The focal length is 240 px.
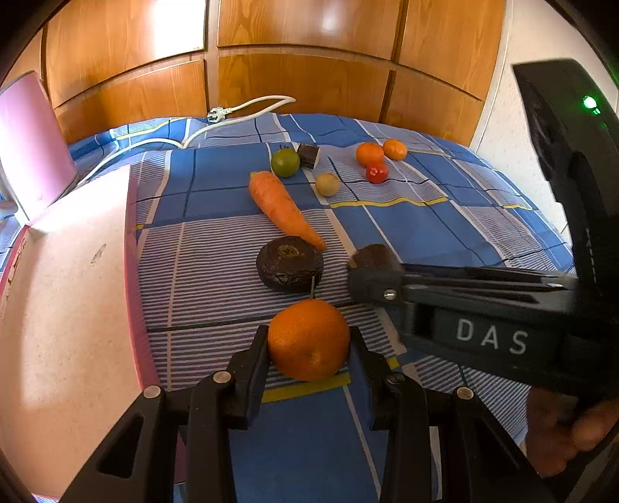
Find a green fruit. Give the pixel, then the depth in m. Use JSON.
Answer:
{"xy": [285, 163], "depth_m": 0.238}

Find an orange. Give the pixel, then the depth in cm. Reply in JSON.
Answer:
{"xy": [308, 339], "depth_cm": 9.6}

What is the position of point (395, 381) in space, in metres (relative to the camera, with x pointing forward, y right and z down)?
(0.073, 0.031, 0.039)

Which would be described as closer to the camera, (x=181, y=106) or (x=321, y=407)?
(x=321, y=407)

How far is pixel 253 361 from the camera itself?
0.281ft

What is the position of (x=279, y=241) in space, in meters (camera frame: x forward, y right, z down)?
(0.155, -0.018, -0.019)

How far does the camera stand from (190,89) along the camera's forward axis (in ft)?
1.021

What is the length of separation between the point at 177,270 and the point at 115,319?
0.059 metres

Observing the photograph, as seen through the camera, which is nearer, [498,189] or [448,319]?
[448,319]

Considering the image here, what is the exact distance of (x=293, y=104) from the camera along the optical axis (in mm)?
399

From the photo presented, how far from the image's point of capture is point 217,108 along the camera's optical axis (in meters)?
0.353

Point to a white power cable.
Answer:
[221, 114]

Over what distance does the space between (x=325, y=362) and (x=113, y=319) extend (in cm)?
13.7

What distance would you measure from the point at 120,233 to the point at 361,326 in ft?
0.705

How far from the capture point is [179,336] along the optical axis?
0.122 meters

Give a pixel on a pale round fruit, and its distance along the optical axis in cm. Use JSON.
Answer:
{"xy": [327, 184], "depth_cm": 22.5}

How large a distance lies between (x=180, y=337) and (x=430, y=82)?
0.695 metres

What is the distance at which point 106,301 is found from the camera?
12.3 centimetres

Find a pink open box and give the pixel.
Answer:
(70,290)

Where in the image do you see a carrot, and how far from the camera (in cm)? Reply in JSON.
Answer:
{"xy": [284, 209], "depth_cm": 18.3}

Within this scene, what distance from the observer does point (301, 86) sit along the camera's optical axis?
374 mm

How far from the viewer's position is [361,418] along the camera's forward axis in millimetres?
104
